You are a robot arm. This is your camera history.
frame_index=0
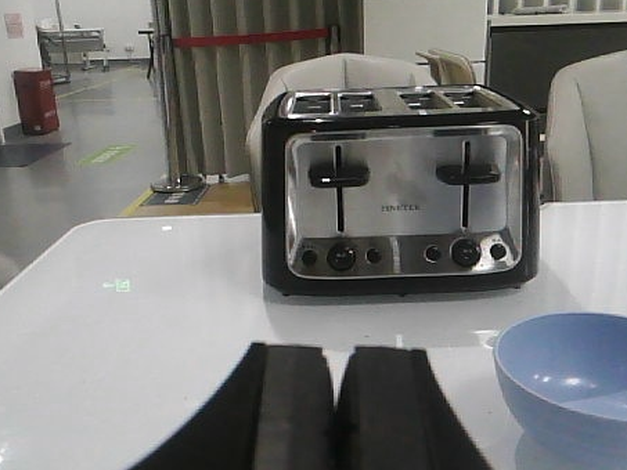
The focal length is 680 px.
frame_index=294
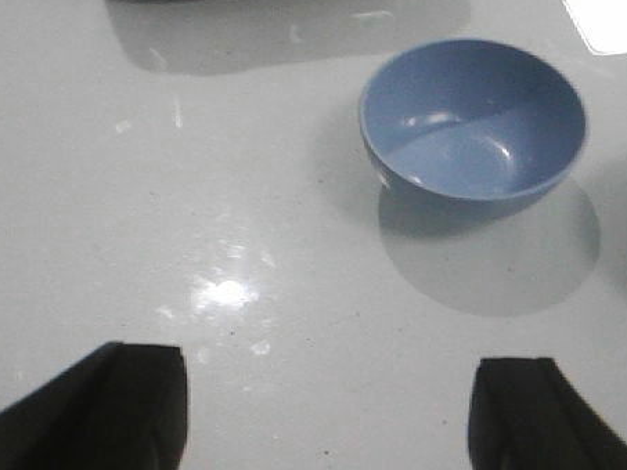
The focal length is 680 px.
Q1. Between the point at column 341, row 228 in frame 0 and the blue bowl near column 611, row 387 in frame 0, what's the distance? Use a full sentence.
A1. The point at column 341, row 228 in frame 0 and the blue bowl near column 611, row 387 in frame 0 are 0.269 m apart.

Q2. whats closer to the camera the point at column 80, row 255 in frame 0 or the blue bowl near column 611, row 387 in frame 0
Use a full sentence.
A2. The point at column 80, row 255 in frame 0 and the blue bowl near column 611, row 387 in frame 0 differ in depth, and the closer of them is the blue bowl near column 611, row 387 in frame 0.

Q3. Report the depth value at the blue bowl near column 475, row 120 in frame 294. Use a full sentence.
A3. The blue bowl near column 475, row 120 in frame 294 has a depth from the camera of 0.458 m.

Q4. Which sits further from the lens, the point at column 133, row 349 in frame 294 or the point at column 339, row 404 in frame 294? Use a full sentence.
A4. Checking the point at column 339, row 404 in frame 294 against the point at column 133, row 349 in frame 294, the farther from the camera turns out to be the point at column 339, row 404 in frame 294.

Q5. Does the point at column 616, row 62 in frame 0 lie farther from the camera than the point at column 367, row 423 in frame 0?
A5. Yes.

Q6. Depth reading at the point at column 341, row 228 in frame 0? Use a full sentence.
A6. From the lens, the point at column 341, row 228 in frame 0 is about 0.628 m away.

